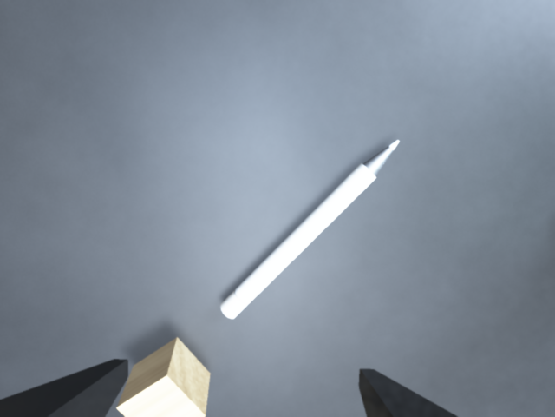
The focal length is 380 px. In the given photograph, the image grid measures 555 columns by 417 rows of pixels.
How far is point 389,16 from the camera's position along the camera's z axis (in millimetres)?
183

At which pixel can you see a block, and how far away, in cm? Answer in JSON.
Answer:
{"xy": [166, 385], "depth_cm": 19.4}

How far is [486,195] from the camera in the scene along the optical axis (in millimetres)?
215

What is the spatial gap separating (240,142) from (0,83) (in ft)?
0.37

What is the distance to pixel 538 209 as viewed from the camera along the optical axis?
0.22 meters

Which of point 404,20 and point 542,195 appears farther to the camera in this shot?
point 542,195

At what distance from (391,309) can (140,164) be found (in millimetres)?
166

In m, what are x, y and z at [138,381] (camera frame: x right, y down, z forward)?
(-0.075, 0.093, 0.205)

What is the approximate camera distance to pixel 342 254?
217 mm

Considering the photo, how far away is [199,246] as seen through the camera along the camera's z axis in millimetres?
208

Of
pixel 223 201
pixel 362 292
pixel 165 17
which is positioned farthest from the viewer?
pixel 362 292

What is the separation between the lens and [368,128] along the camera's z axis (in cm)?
19.8

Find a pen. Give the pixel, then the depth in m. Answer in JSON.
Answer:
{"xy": [305, 233], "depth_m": 0.200}

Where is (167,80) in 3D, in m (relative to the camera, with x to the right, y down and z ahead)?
(-0.053, -0.061, 0.183)

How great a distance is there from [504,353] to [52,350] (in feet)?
0.91

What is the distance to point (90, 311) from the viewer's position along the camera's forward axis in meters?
0.21

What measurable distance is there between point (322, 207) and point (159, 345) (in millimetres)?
125

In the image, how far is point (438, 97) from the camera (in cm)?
19.7

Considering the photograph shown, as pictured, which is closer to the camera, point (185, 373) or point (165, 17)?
point (165, 17)
